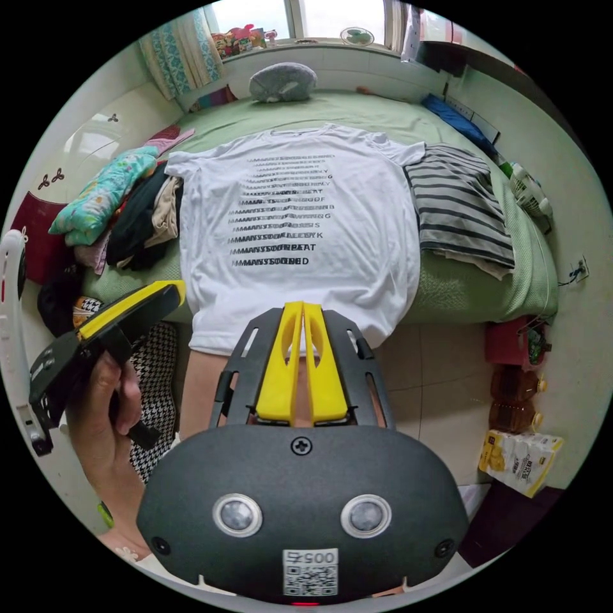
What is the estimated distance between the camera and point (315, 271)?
1.055 feet

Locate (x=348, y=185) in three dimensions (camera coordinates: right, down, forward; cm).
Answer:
(9.4, -29.3, 35.4)

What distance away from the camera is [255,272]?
333 mm

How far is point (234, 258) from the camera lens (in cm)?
34.2

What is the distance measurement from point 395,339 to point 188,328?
102.8 cm

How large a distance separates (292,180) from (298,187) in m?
0.034

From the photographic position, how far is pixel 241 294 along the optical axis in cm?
32.8

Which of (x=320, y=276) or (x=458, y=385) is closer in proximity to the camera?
(x=320, y=276)

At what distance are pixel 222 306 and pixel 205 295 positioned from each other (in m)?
0.092

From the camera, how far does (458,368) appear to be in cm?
68.8

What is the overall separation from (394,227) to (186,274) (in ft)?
1.507

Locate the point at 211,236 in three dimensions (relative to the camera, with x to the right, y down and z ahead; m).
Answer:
(-0.225, -0.170, 0.357)

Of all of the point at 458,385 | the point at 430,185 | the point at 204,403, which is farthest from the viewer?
the point at 458,385

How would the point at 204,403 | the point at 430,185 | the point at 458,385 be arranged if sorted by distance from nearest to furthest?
the point at 204,403 → the point at 430,185 → the point at 458,385

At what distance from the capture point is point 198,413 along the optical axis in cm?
22.9

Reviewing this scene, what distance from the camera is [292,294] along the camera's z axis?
319 mm

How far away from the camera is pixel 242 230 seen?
35.0cm

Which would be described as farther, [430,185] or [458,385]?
[458,385]

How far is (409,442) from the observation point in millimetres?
43

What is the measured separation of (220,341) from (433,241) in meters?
0.405

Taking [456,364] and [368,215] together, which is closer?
[368,215]

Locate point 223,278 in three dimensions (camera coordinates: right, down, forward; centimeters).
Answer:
(-17.4, -6.6, 33.9)

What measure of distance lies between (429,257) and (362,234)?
0.466ft
